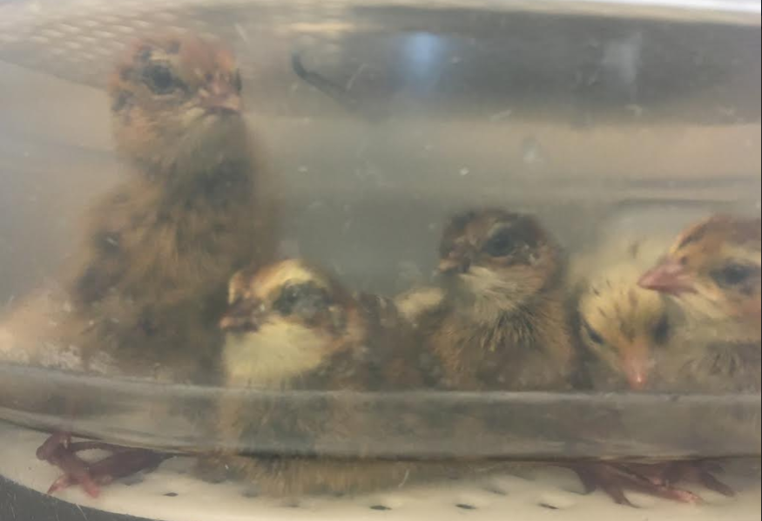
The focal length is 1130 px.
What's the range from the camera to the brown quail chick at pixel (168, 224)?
0.21 meters
